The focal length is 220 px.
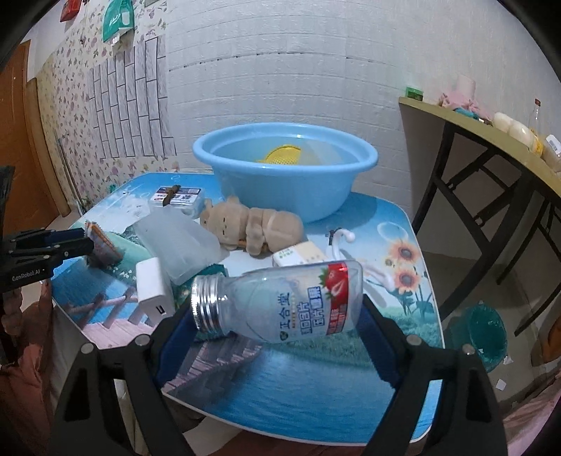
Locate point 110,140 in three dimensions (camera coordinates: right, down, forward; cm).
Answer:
(-94.1, -53.8, 84.6)

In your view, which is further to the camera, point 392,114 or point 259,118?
point 259,118

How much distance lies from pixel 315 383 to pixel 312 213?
0.608ft

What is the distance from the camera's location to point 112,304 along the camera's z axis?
0.167 m

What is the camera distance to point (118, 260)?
0.706ft

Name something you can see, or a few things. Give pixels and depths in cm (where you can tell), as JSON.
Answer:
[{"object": "clear plastic box", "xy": [175, 242]}, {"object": "light blue basin", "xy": [284, 182], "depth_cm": 20.7}, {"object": "side table", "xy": [491, 140]}, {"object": "strapped card box", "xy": [179, 198], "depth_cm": 27.7}, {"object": "tissue pack", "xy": [302, 254], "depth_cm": 20.1}, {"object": "white charger", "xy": [153, 291], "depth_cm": 14.2}]

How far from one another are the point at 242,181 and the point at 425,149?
76.3 cm

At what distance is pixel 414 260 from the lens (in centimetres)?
22.9

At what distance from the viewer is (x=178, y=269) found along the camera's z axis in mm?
184

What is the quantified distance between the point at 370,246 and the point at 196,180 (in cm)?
32.9

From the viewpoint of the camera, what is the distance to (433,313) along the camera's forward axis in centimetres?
16.8

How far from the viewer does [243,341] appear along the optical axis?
156 millimetres

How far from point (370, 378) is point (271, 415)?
0.079 meters

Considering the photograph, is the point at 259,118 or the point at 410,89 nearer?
the point at 410,89

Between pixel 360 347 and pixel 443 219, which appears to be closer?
pixel 360 347

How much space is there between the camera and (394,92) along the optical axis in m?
0.528

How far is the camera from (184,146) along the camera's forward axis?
82.3 cm

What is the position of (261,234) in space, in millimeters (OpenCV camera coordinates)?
(-16, -2, 209)
